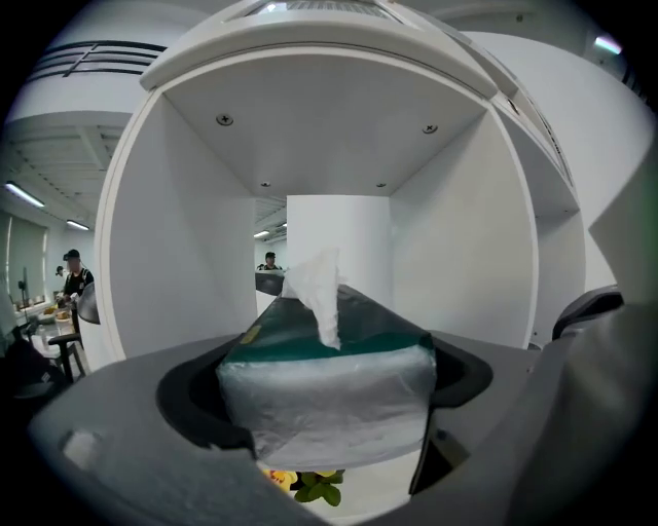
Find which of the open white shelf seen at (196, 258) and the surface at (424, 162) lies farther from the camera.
The surface at (424, 162).
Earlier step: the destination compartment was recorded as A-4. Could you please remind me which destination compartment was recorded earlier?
Compartment A-4
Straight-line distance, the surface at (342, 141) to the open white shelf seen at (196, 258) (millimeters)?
Roughly 182 mm.
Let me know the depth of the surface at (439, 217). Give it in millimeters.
Roughly 156 mm.
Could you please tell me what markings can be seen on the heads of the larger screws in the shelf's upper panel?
Cross-shaped slots
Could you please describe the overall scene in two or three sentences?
A gripper is holding a soft pack of tissues in front of an open white shelf compartment, with one tissue sticking out of the top. Some yellow petals and green leaves show below the pack. Behind the shelf is a bright indoor room with ceiling lights and people in the background.
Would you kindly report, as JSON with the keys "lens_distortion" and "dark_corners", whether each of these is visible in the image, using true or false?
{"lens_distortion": true, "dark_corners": true}
